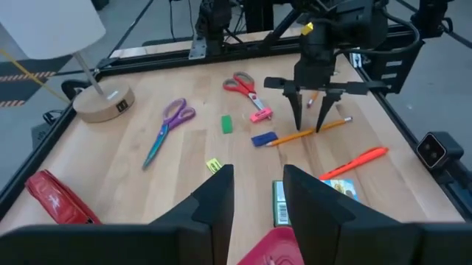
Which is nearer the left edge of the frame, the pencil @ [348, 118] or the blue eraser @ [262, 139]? the blue eraser
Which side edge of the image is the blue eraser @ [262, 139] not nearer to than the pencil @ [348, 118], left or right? right
